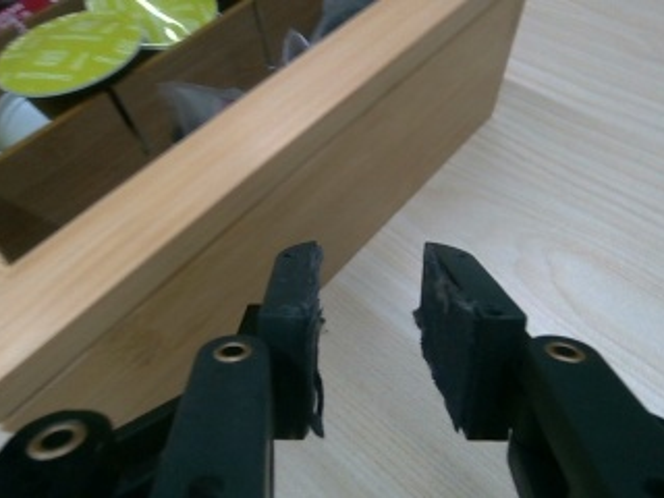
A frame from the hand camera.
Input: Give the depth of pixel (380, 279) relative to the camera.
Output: 194mm
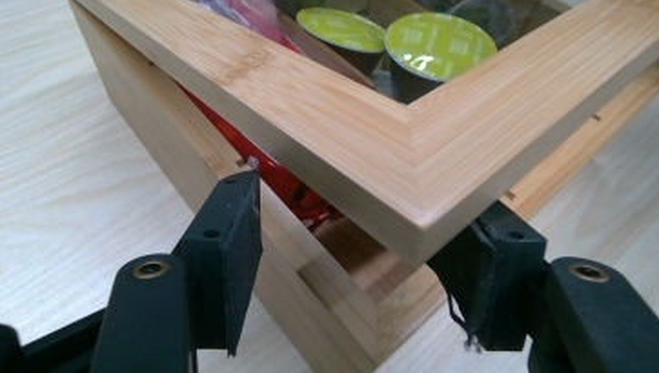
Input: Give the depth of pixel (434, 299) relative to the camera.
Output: 121mm
